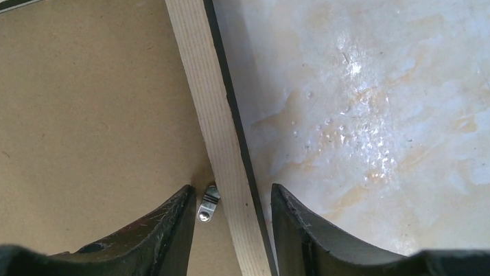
**whats the distance gripper tips -> the small metal clip
Use m. Tell me briefly.**
From the fingertips, the distance to the small metal clip comes to 0.013 metres.

